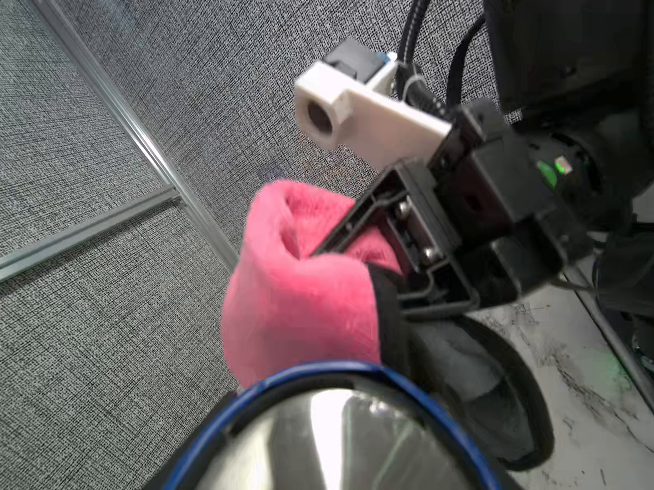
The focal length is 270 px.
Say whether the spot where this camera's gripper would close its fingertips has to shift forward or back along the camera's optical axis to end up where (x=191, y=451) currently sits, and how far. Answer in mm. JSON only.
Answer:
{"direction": "back", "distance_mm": 29}

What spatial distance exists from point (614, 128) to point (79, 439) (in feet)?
2.46

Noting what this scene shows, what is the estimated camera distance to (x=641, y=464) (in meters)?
0.23

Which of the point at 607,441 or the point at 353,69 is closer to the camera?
the point at 353,69

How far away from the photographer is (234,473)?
61 mm

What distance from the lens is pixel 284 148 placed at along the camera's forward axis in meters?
0.62

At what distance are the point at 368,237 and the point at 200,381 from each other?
69.5 centimetres

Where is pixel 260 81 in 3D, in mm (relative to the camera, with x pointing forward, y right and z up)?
(569, -135, 316)

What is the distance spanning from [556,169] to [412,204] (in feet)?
0.22

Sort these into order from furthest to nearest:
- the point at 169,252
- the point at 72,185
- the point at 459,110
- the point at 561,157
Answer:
the point at 169,252 > the point at 72,185 > the point at 561,157 > the point at 459,110

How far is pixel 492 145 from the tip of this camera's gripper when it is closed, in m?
0.10

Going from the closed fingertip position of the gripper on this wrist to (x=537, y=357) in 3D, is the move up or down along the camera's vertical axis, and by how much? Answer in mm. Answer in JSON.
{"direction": "down", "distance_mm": 80}

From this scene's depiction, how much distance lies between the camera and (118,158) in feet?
2.18

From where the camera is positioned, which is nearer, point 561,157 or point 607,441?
point 561,157

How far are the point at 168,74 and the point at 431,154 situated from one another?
714 mm

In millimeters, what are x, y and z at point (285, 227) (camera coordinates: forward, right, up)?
(105, -16, 6)

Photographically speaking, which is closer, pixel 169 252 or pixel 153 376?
pixel 153 376

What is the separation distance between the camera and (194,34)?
56.7cm

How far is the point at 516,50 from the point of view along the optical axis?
13.3 cm

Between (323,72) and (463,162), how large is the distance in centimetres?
8.5

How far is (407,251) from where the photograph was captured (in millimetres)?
117

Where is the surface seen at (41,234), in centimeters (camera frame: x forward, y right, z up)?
(51.0, -53.4, 1.9)

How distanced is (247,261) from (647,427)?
379mm

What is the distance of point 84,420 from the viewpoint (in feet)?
1.57

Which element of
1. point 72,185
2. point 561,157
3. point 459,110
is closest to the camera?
point 459,110

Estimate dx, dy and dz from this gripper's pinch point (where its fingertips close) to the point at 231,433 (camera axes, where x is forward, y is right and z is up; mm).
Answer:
(-27, -24, 8)

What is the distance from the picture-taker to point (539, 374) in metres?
0.32
